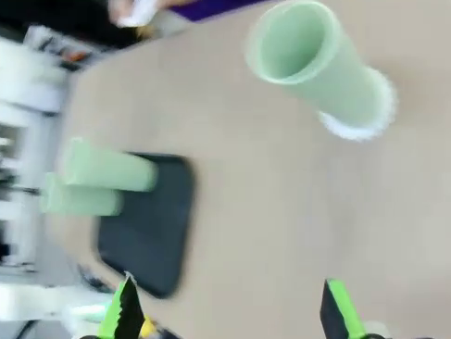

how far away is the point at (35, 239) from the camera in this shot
The camera is 150.8 inches from the point at (35, 239).
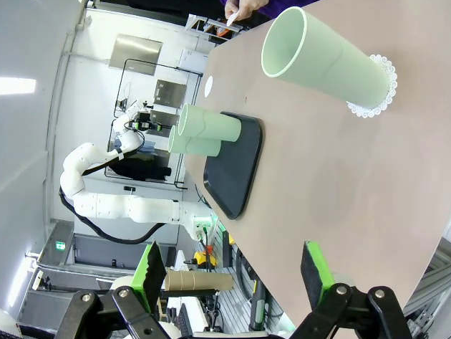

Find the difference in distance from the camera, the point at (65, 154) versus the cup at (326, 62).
Approximately 144.9 inches.
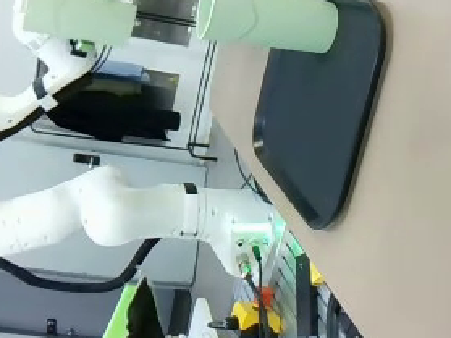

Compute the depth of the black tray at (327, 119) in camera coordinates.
About 26.6 inches.
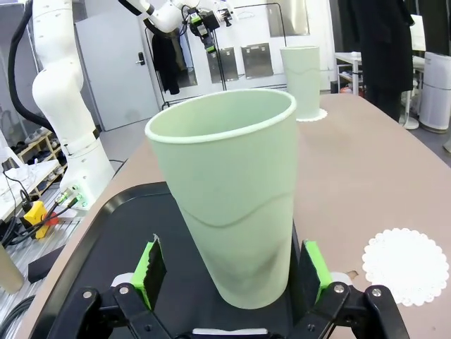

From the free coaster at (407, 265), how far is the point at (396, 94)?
Around 77.9 inches.
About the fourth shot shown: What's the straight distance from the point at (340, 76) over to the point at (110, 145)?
approx 125.7 inches
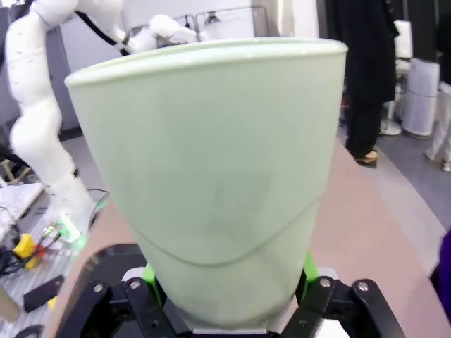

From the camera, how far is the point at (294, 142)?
I'd say 2.3 inches.
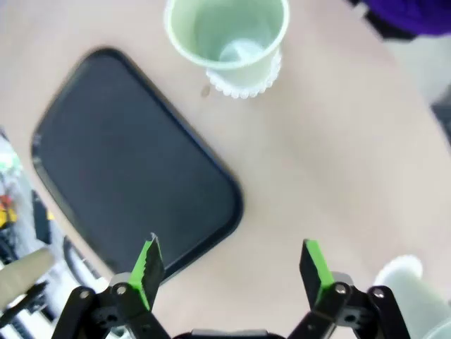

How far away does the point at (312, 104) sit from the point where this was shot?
The camera is 11.9 inches from the point at (312, 104).
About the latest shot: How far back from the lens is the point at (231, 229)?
Maybe 13.2 inches.
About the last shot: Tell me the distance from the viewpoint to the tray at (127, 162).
Somewhere near 13.6 inches.
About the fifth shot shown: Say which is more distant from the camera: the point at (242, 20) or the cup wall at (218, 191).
The point at (242, 20), I'd say.
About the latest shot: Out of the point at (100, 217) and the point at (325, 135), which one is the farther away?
My answer is the point at (100, 217).
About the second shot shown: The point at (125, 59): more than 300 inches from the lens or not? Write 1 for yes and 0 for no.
0
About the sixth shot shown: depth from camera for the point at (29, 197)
22.4 inches from the camera.
